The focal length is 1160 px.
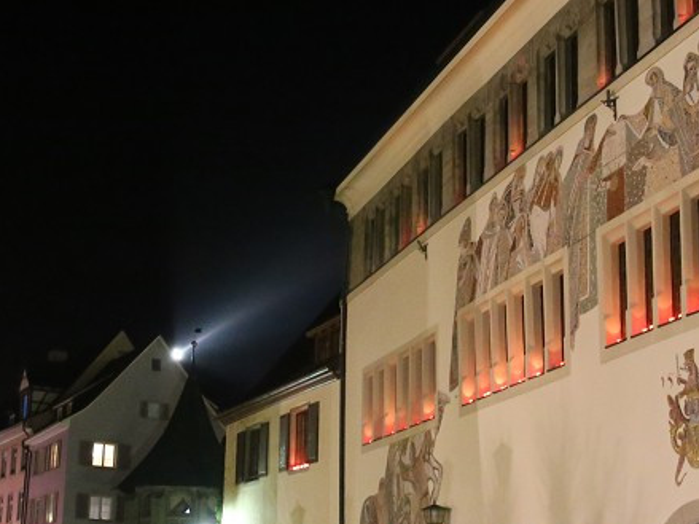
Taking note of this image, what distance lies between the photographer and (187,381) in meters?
57.6

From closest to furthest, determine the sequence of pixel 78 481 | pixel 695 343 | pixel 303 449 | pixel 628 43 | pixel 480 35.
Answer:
pixel 695 343, pixel 628 43, pixel 480 35, pixel 303 449, pixel 78 481

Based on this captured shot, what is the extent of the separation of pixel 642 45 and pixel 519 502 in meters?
7.68

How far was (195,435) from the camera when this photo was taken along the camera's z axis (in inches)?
2079

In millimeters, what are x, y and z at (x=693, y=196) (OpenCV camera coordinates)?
(4665, -862, 16178)

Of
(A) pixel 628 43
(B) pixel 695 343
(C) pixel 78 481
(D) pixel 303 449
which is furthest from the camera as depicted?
(C) pixel 78 481

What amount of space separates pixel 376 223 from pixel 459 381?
298 inches

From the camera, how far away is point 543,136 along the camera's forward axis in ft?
66.9

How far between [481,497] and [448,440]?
206cm

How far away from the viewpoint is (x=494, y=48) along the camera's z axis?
2326 cm

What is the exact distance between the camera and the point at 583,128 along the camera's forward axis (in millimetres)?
19158

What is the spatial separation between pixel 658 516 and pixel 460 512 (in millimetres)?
6837

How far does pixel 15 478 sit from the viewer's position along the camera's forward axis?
62.0 m

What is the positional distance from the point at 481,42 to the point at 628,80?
5.87 metres

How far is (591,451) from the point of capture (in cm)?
1761

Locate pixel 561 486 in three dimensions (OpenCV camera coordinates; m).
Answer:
(3.36, 3.58, 18.42)

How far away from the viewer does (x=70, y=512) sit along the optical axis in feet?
174

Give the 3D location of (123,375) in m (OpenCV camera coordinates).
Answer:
(-11.27, 5.64, 57.13)

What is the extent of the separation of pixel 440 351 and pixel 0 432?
47.9m

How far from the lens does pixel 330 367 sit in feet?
101

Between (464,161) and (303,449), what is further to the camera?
(303,449)

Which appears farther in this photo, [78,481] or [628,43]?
[78,481]

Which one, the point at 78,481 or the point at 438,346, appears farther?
the point at 78,481
